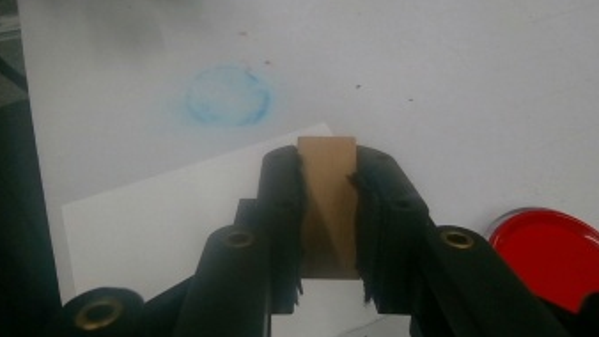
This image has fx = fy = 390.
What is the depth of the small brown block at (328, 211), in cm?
9.8
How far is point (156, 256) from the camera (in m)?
0.181
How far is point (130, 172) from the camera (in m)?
0.200
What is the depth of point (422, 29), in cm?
27.1
